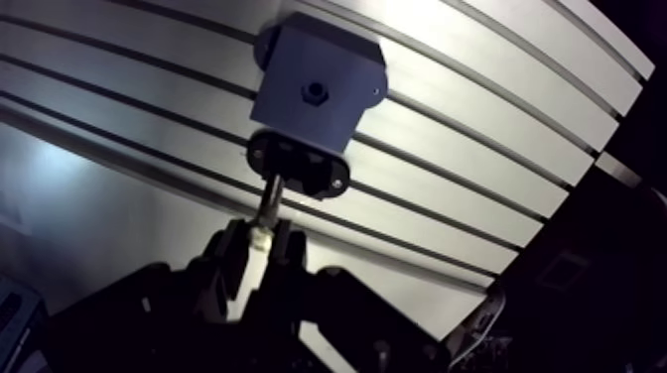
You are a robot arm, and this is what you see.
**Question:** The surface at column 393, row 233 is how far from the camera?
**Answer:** approx. 41.5 centimetres

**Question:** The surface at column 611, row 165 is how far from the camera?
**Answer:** approx. 139.0 centimetres

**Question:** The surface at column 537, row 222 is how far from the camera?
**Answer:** approx. 39.6 centimetres

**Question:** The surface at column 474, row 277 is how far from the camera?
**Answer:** approx. 45.3 centimetres

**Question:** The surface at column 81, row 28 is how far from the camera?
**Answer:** approx. 28.9 centimetres

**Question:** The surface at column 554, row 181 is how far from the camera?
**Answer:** approx. 36.8 centimetres

